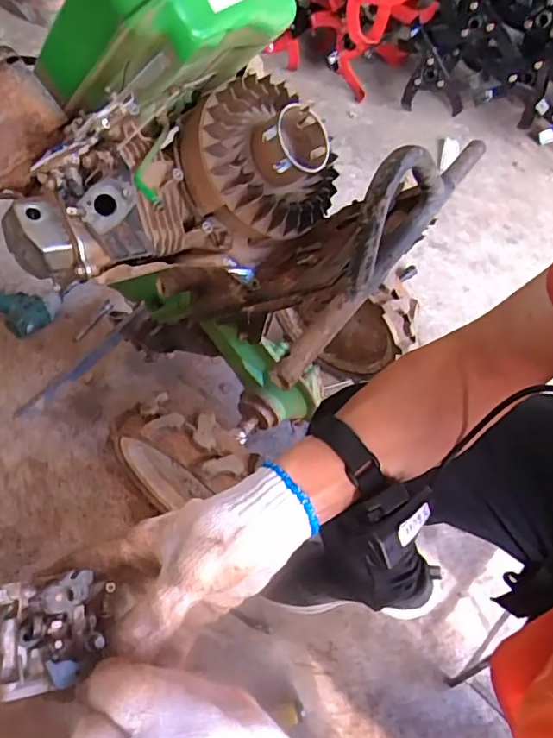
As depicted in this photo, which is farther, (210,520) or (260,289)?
(260,289)

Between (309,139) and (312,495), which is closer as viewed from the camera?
(312,495)

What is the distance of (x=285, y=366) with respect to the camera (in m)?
0.42

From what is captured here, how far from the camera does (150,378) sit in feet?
3.79

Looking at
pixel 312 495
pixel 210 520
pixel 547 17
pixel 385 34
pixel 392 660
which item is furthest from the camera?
pixel 385 34

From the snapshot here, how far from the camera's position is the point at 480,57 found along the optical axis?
5.726 feet

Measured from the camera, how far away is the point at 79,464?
1.01 metres

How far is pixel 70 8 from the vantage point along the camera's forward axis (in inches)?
18.10

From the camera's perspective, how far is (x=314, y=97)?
187.6 cm

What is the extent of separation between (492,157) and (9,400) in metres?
1.55

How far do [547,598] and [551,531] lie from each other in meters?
0.06

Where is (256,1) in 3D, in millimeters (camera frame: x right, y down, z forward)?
(-18, -326, 478)

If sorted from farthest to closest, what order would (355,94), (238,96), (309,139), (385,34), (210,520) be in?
(355,94) > (385,34) > (309,139) > (238,96) > (210,520)

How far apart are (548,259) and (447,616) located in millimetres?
899

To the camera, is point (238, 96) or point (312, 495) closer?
point (312, 495)

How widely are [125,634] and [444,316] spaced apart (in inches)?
43.14

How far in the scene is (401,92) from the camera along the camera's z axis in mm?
1853

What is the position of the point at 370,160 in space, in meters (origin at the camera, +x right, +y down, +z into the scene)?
(0.291, -0.646, 1.665)

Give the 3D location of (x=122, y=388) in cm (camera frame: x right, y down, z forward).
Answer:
(-32.3, 4.2, 113.3)

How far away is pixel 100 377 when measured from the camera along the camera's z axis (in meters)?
1.14

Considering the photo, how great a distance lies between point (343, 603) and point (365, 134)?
1.44 m

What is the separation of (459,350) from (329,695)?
1.953ft

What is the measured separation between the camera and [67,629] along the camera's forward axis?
0.30m
